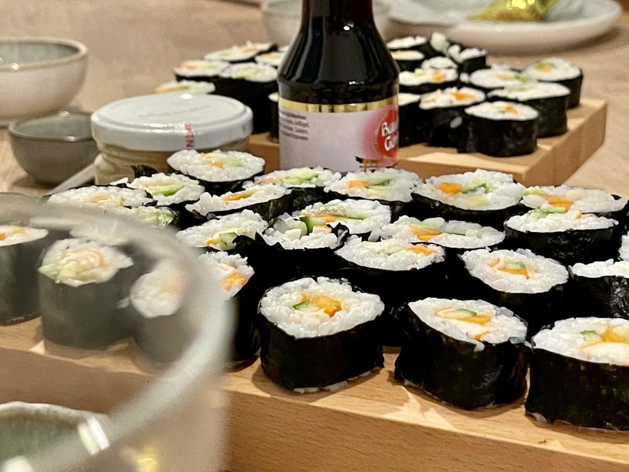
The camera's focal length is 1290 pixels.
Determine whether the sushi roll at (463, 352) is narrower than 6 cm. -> yes
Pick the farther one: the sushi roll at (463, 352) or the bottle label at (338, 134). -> the bottle label
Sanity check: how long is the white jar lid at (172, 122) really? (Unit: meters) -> 0.067 m
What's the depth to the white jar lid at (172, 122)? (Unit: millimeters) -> 538 mm
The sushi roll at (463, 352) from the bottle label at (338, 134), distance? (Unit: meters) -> 0.139 m
